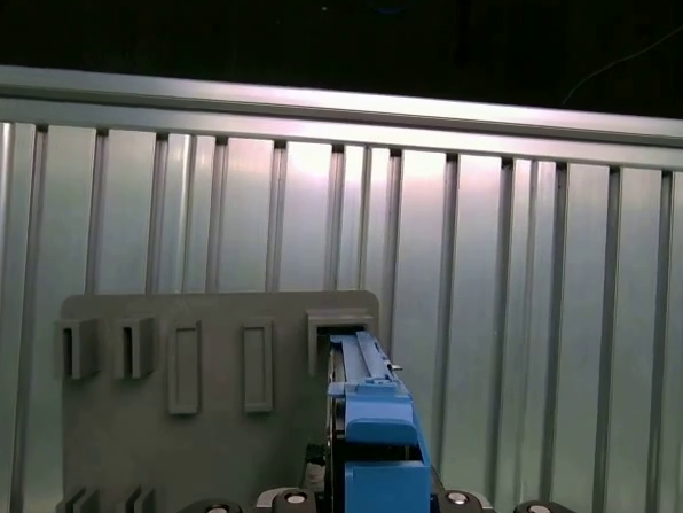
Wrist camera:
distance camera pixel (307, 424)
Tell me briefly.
The depth at pixel (307, 424) is 29.5 centimeters.
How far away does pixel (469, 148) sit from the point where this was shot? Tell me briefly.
Pixel (469, 148) sits 31.3 centimeters from the camera.
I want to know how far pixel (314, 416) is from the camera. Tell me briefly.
The distance from the camera to pixel (314, 416) is 29.6 centimeters.
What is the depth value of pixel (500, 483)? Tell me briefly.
From the lens, pixel (500, 483) is about 31.2 centimeters away.
